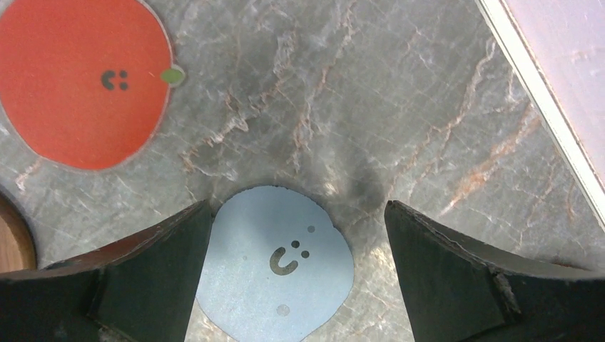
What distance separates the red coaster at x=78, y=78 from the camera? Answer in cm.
14.0cm
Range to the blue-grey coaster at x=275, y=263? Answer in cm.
15.9cm
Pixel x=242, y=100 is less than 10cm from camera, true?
no
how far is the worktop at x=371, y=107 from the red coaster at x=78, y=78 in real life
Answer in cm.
13.7cm
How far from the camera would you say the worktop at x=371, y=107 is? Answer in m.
0.151m
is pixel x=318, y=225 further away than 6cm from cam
yes
